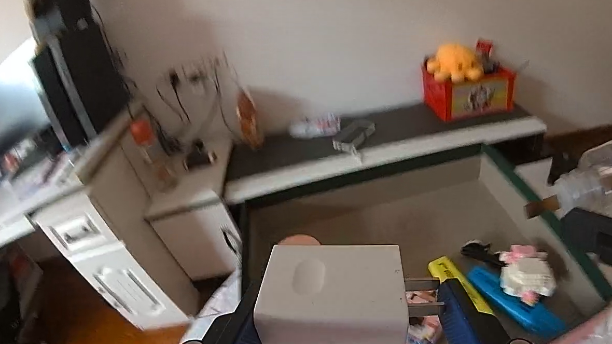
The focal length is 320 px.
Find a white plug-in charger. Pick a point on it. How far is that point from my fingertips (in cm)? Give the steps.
Where the fingertips would meet: pixel (352, 284), depth ≈ 13.1 cm
White plug-in charger: pixel (327, 299), depth ≈ 9.5 cm
Ahead = object depth − fingertip depth = 9.5 − 13.1 = -3.6 cm
Right of the fingertips ≈ -0.8 cm
Down from the fingertips ≈ -0.5 cm
Straight-line distance = √(ahead² + right² + down²) = √((-3.6)² + (-0.8)² + (-0.5)²) = 3.7 cm
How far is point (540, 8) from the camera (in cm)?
106.1
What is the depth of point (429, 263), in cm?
27.9
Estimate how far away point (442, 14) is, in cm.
104.6
